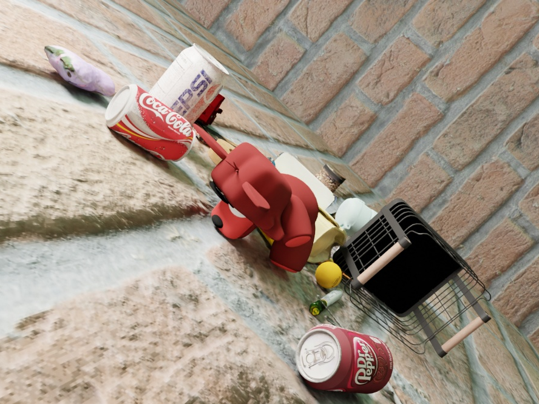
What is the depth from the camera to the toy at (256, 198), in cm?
71.4
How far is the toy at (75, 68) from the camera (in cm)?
72.9
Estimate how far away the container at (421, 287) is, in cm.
92.8
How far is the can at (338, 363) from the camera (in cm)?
58.2
